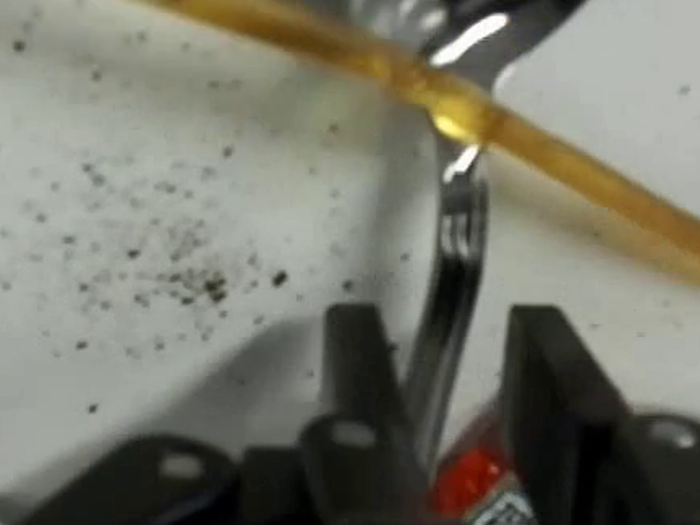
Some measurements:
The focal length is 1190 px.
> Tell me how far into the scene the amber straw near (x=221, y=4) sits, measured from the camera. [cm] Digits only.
14.4
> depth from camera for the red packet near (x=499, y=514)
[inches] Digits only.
8.2
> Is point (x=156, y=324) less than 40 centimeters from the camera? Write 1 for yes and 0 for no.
1
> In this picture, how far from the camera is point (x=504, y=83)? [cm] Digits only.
16.8
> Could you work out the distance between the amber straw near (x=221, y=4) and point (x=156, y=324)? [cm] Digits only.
4.9
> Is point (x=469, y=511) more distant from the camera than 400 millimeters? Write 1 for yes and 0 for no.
0
